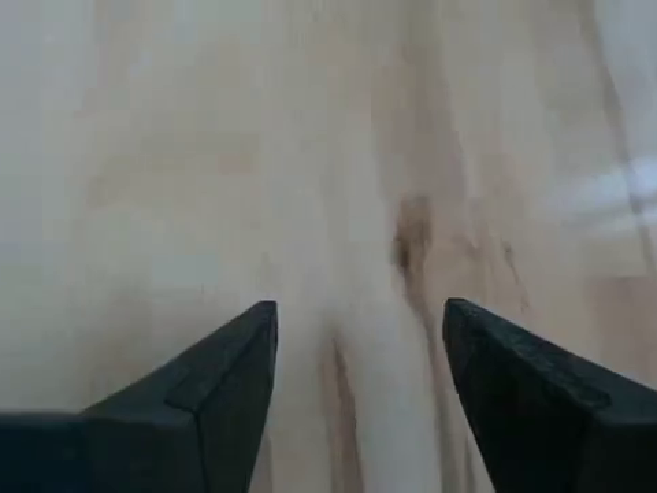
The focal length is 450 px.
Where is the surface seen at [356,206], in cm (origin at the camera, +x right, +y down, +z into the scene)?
(0.9, -1.3, 14.1)

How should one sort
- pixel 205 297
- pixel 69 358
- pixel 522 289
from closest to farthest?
pixel 69 358 < pixel 205 297 < pixel 522 289

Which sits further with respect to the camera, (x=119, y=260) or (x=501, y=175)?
(x=501, y=175)

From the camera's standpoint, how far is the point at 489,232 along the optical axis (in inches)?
6.33

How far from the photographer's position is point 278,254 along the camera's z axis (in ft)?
0.42

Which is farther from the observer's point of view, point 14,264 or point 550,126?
point 550,126

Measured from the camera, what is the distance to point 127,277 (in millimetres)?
105

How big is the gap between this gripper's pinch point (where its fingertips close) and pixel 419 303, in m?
0.04

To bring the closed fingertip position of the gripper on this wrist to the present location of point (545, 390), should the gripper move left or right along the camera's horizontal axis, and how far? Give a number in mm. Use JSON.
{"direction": "right", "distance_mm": 23}

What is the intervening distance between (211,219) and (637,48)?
0.25m

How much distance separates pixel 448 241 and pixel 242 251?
7.1 centimetres

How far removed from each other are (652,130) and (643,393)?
0.21m

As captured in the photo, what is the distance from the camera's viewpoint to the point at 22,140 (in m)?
0.11

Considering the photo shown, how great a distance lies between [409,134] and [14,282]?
4.89 inches

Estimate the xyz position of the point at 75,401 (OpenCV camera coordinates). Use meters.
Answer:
(-0.056, 0.034, 0.097)

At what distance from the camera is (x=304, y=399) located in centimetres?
12.0

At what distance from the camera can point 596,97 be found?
20.8 cm

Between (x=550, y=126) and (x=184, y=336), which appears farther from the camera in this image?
(x=550, y=126)

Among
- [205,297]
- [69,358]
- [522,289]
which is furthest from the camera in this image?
[522,289]

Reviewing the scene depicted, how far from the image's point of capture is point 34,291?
9.5 cm

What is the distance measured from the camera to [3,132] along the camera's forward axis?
106 millimetres

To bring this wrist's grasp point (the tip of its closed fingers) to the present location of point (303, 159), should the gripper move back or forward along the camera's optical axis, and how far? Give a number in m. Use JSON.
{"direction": "forward", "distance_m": 0.028}

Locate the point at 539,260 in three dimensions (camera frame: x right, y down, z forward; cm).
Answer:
(8.0, 0.5, 16.8)

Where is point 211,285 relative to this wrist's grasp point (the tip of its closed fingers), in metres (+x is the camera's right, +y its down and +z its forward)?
(-0.041, -0.008, 0.008)

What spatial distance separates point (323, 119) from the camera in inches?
5.66

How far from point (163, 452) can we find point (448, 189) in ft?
0.44
